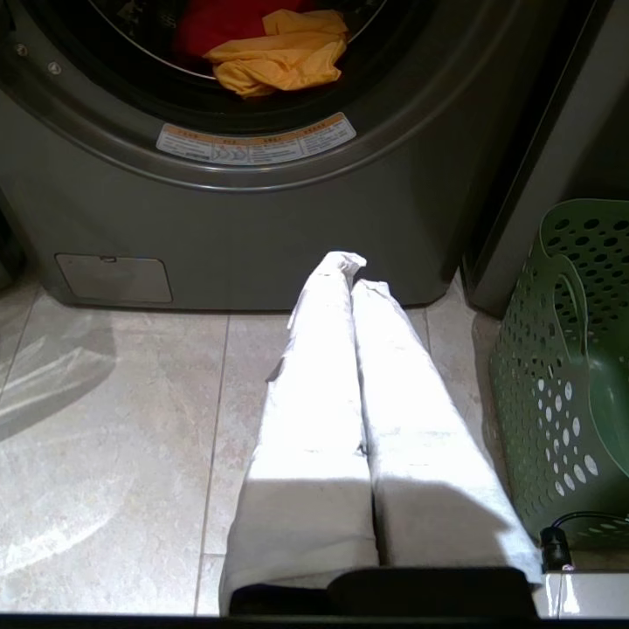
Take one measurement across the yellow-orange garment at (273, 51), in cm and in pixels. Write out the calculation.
Actual size ≈ 17.0 cm
Endpoints: (211, 62), (345, 40)
Size in the image = √((345 - 211)² + (62 - 40)²) = 136 px
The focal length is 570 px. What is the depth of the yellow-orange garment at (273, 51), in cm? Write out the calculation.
Depth = focal length × actual size / size in the image = 570 × 17.0 / 136 = 71.2 cm
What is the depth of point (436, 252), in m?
0.852
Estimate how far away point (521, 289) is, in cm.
72.4
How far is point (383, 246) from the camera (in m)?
0.831
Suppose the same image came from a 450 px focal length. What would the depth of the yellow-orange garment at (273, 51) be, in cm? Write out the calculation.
Depth = focal length × actual size / size in the image = 450 × 17.0 / 136 = 56.2 cm
